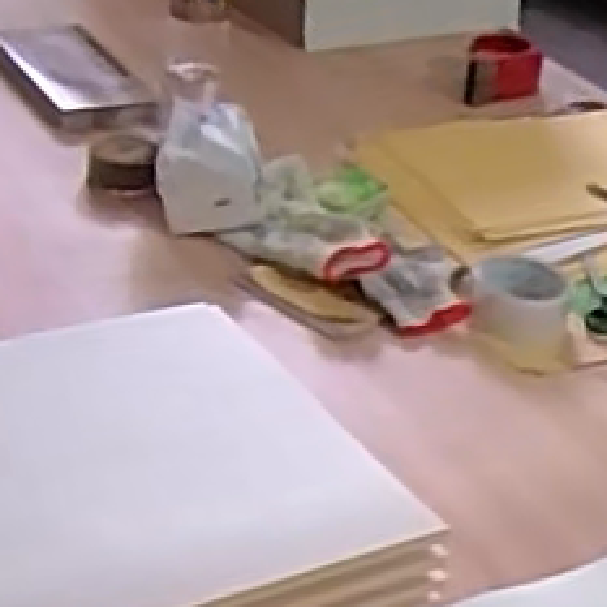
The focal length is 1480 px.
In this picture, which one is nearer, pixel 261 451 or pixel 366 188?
pixel 261 451

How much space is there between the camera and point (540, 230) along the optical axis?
150.5 cm

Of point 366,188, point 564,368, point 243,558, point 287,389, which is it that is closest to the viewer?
point 243,558

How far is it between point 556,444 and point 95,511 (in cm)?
46.4

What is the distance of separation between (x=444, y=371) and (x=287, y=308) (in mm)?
153

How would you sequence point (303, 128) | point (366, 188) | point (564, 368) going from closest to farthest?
1. point (564, 368)
2. point (366, 188)
3. point (303, 128)

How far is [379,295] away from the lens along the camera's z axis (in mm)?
1320

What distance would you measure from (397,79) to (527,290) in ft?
1.770

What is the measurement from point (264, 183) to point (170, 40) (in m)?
0.449

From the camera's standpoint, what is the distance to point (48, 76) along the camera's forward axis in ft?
5.617

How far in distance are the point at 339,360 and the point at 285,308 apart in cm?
7.7

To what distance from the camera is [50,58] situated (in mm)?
1763

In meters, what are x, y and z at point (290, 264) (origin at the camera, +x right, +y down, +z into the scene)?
(-0.012, -0.036, 1.358)

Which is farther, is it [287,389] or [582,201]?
[582,201]

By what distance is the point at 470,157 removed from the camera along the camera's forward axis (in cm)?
165.8

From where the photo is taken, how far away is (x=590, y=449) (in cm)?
117.8

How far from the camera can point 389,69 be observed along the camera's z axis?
182.6 cm

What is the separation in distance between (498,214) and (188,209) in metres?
0.338

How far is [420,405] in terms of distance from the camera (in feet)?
3.926

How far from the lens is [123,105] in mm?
1618

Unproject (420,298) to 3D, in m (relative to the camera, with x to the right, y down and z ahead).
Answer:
(0.104, -0.005, 1.323)

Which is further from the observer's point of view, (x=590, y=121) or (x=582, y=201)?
(x=590, y=121)

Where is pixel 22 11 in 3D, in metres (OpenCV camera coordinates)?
(-0.362, -0.375, 1.864)
